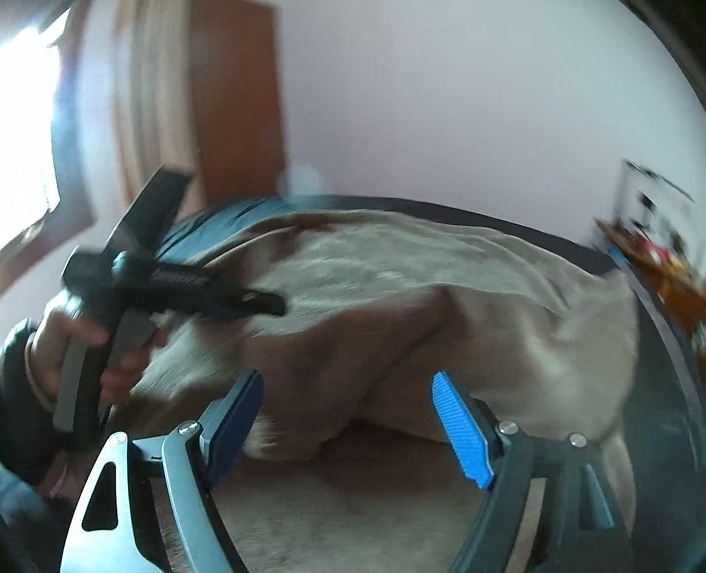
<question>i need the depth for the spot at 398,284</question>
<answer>24 cm</answer>
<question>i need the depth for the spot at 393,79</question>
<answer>116 cm</answer>
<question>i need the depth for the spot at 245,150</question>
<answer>140 cm</answer>
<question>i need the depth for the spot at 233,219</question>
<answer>53 cm</answer>
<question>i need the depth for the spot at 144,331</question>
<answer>14 cm</answer>
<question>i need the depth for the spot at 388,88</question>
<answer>120 cm</answer>
